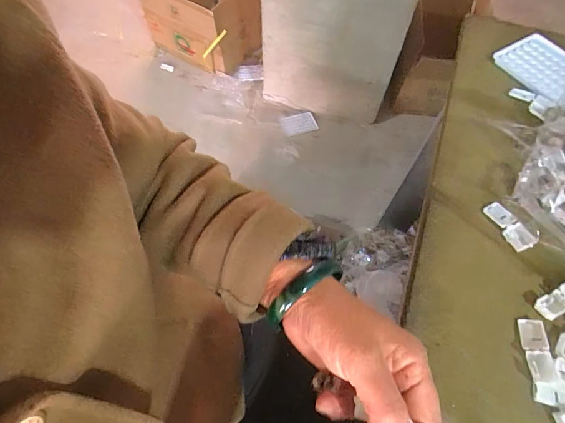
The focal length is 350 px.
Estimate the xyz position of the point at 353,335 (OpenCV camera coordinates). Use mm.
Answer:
(43, 75, 216)

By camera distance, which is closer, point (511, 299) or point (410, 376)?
point (410, 376)

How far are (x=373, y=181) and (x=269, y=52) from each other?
1.836 feet

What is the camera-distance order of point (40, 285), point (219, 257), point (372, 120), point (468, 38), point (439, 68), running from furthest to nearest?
point (372, 120) → point (439, 68) → point (468, 38) → point (219, 257) → point (40, 285)

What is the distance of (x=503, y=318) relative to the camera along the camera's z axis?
1.111 feet

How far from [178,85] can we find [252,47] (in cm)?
33.6

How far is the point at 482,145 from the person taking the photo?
440mm

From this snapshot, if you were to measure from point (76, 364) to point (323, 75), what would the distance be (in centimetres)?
112.2

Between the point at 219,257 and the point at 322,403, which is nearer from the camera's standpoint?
the point at 322,403

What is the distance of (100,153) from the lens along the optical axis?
0.194 meters

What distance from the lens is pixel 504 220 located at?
14.97 inches

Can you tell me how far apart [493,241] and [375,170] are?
0.881 m

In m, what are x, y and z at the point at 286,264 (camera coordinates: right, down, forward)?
(0.003, 0.039, 0.259)

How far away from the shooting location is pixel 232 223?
271 mm

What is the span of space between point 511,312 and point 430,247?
91 mm

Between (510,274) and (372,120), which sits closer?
(510,274)

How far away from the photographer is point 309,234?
0.924ft

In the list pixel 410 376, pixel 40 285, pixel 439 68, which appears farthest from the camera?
pixel 439 68

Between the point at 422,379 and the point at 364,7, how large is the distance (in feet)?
3.300

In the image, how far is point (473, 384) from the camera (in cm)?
31.6

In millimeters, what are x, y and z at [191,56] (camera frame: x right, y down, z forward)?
(-350, -598, 1340)

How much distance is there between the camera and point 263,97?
133.4cm

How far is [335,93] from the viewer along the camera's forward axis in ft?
3.991
